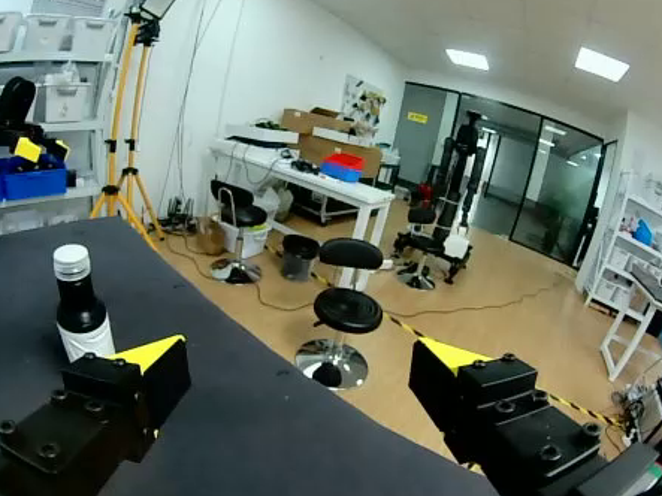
1. Please tell me whether the spot at [266, 59] or the bottle at [82, 315] is farther from the camera. Tell me briefly.
The spot at [266, 59], I'd say.
2. Do you think the spot at [226, 311] or the spot at [438, 263] is closer to the camera? Tell me briefly.
Pretty sure it's the spot at [226, 311].
3. Depth reading at the spot at [342, 76]? A rough figure will do. Tell me briefly.
The camera is 3.4 metres from the spot at [342, 76].
4. What's the z-distance of the spot at [422, 420] from the camera? A rough figure will do. Tell me briefly.
Roughly 1.3 metres from the viewpoint.
5. The spot at [78, 356] further away than the spot at [308, 278]?
no
